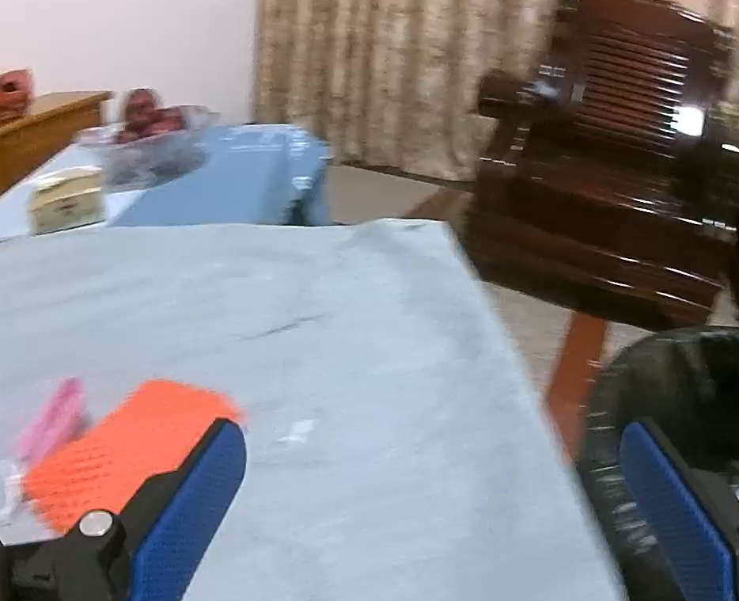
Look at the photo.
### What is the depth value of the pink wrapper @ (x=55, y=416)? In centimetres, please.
27.8 centimeters

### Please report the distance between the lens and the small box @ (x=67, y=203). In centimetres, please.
58.2 centimeters

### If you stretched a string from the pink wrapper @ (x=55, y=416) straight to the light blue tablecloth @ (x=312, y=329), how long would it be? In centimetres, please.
22.8 centimeters

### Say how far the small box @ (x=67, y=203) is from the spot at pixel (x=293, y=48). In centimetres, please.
207.1 centimeters

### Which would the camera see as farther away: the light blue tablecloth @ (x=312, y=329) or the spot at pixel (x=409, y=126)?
The spot at pixel (x=409, y=126)

